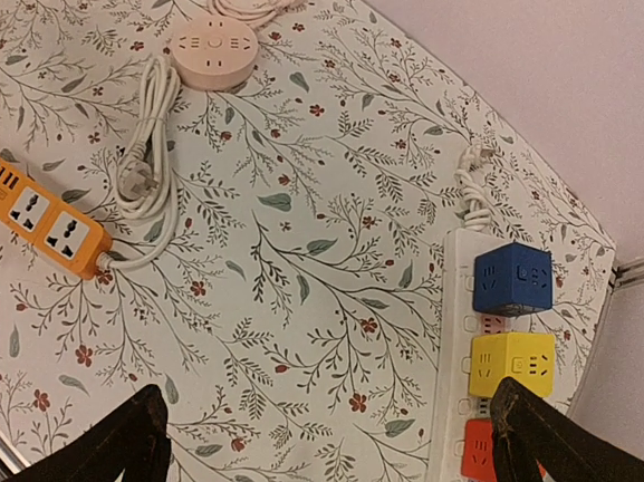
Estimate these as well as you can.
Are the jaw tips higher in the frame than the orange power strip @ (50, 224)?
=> No.
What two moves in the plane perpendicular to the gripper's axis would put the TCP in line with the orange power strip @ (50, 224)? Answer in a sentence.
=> You'd move 23.7cm left and 3.7cm down.
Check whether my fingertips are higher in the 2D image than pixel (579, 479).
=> Yes.
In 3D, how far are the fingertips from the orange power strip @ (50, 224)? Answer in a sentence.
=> The gap is 30.0cm.
